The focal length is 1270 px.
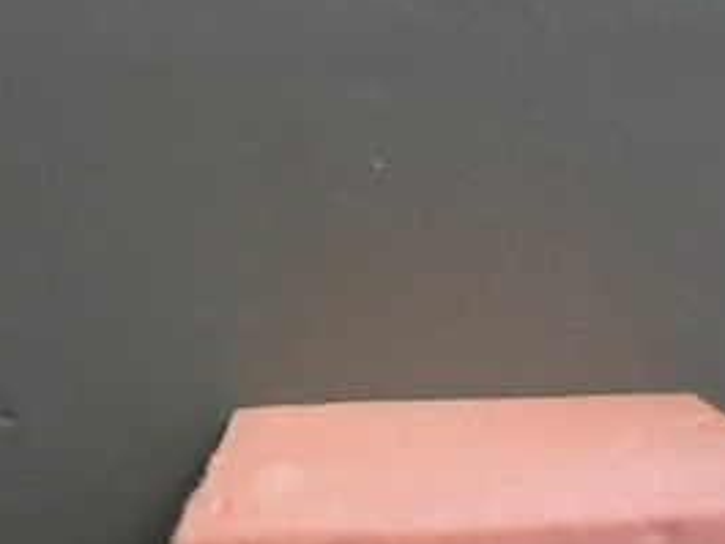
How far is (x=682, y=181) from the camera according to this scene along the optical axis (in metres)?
0.170

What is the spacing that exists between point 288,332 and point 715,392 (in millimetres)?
58

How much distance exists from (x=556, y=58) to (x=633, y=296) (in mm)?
34

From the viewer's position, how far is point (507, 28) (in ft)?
0.552

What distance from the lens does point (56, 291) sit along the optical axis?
0.563ft

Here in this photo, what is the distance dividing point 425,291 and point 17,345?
55mm

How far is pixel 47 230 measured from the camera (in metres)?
0.171

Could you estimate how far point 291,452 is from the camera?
14.7 cm

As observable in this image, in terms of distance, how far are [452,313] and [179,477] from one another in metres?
0.043

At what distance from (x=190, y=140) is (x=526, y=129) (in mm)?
45

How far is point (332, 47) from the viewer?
6.63 inches

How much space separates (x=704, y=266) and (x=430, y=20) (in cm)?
4.9

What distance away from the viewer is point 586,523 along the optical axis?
0.377 ft

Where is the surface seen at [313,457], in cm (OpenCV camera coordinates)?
(-0.5, 2.0, 14.3)

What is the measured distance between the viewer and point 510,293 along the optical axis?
17.1cm

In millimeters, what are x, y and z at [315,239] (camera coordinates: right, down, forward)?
(-6, -4, 171)

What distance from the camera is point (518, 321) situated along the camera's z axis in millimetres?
172

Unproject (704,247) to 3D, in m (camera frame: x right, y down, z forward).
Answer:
(0.046, -0.003, 0.171)
